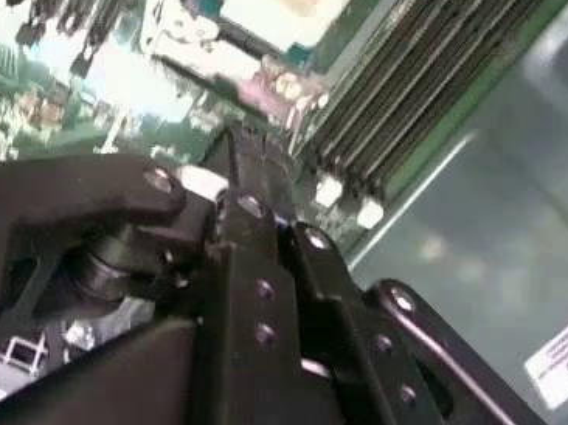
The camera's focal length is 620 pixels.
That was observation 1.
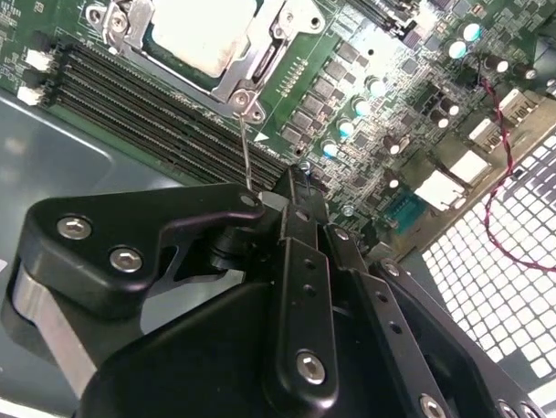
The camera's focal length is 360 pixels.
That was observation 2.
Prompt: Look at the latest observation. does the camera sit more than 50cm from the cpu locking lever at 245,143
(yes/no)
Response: no

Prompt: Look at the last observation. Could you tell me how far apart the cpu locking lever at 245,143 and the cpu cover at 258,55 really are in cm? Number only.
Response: 4.8

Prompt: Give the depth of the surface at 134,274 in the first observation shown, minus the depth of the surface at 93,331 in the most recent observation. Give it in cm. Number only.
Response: 4.2

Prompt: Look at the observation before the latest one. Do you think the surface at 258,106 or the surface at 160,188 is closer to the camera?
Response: surface at 160,188

